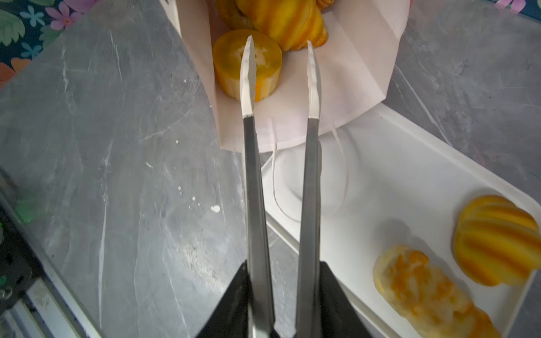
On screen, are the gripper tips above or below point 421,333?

Above.

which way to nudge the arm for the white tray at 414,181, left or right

Right.

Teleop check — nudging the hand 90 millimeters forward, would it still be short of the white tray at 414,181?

Yes.

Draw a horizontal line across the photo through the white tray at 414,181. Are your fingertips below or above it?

Below.

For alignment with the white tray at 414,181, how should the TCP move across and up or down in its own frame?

Right: 173 millimeters; down: 43 millimeters.

